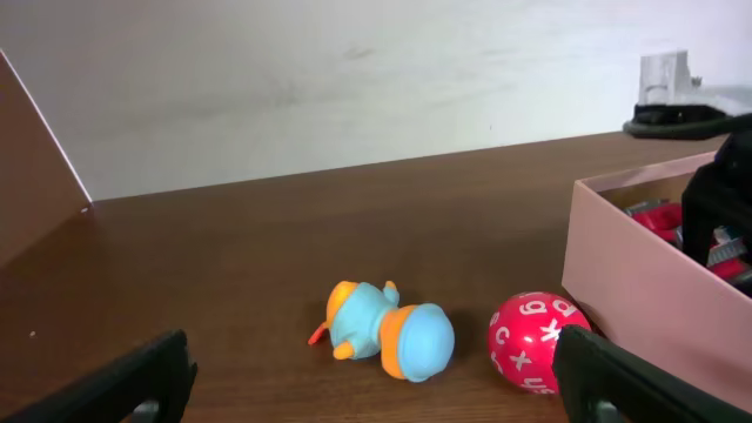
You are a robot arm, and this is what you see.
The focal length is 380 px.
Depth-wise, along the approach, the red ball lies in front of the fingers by 4.5 in.
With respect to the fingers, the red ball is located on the right.
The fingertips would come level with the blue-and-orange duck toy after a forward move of 5.7 in.
